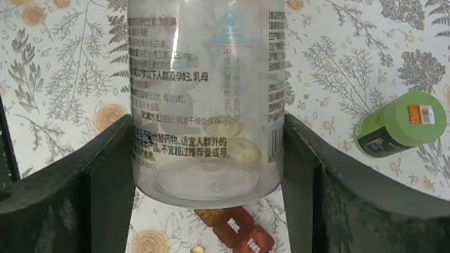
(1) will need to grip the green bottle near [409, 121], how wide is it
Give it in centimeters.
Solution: 5.0 cm wide.
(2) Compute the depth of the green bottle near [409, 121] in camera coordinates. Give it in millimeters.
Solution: It's roughly 371 mm from the lens.
